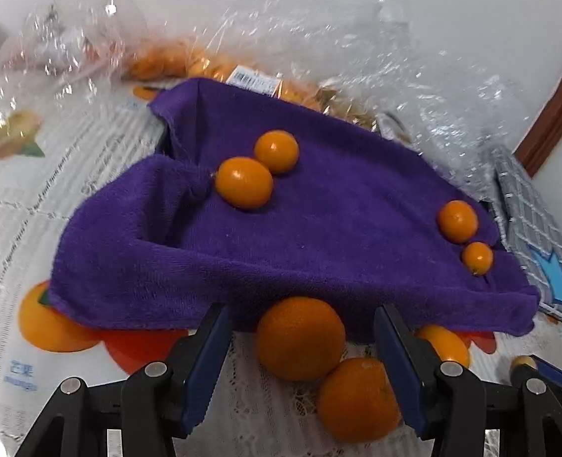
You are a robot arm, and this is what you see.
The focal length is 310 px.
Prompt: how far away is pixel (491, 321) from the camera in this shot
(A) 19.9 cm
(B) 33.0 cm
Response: A

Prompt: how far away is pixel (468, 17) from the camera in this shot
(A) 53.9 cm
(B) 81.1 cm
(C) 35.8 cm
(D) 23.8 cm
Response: C

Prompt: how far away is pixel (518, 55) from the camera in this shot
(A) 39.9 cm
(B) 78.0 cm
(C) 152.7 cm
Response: A

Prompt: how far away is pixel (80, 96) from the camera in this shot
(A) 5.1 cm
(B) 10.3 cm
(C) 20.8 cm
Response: C

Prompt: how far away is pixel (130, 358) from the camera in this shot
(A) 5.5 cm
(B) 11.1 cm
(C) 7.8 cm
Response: B

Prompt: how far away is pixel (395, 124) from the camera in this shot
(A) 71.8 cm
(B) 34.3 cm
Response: B

